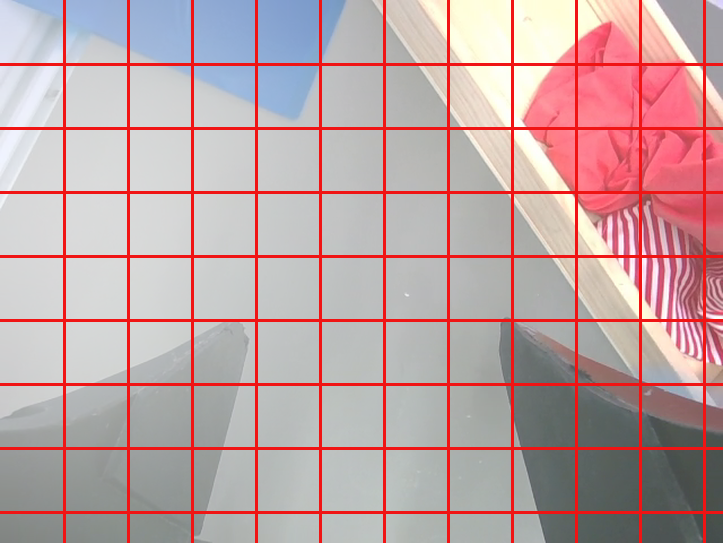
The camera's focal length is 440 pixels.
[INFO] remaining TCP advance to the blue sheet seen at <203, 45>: 12 inches
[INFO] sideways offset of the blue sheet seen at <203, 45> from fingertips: left 6 inches
